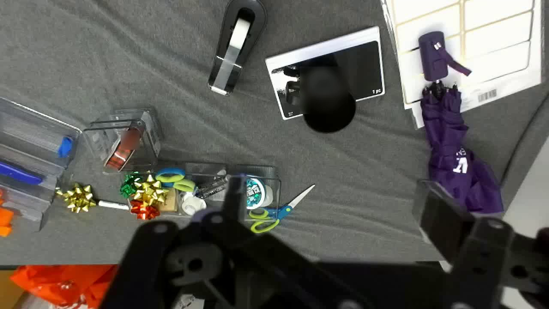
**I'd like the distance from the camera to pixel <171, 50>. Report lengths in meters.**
roughly 0.56 meters

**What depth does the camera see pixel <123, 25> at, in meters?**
roughly 0.54 meters

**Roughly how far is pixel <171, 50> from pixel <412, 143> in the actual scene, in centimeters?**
roughly 51 centimeters

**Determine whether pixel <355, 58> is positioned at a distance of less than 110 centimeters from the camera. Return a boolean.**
true

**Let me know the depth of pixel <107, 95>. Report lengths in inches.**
roughly 24 inches

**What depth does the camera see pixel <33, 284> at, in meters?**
roughly 1.07 meters

